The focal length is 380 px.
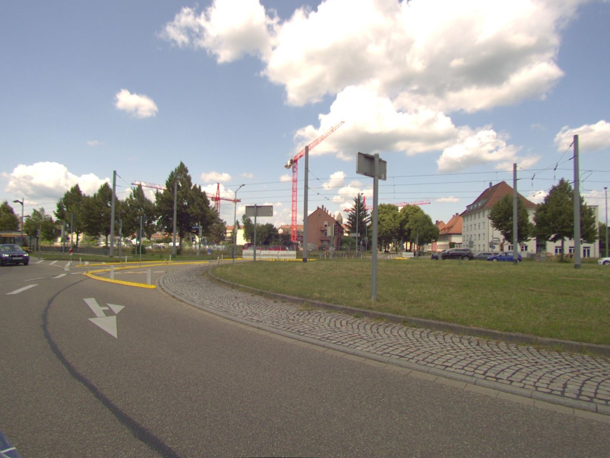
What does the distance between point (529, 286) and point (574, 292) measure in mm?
1303

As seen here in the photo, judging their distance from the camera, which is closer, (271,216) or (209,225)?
(271,216)

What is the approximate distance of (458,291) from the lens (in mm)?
10386

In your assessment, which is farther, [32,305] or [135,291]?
[135,291]

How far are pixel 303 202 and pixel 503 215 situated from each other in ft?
175

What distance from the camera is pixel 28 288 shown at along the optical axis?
1213cm

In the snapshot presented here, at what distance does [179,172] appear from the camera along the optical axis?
61.9 metres

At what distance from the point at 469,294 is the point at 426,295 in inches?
49.0

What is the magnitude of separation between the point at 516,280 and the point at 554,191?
183 ft

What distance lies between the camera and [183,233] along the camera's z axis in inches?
2424

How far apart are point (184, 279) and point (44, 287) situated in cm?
480

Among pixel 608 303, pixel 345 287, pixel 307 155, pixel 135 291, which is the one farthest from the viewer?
pixel 307 155

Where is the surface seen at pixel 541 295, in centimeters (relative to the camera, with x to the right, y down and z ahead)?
(568, 156, 960)

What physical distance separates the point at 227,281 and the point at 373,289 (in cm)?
512

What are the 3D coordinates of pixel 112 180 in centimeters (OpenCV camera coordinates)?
(-1906, -467, 3639)

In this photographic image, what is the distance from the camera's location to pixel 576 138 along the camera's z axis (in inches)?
1026

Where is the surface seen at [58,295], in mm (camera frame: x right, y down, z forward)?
(-7171, 1877, 10586)

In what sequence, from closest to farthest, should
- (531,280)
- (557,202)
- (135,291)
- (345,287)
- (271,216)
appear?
(345,287), (135,291), (531,280), (271,216), (557,202)

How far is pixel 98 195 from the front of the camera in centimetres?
7003

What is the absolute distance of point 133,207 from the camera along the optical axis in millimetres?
64057

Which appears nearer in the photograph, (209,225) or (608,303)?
(608,303)

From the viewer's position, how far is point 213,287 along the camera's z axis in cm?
1187

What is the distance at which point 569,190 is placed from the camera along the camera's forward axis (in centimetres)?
5869
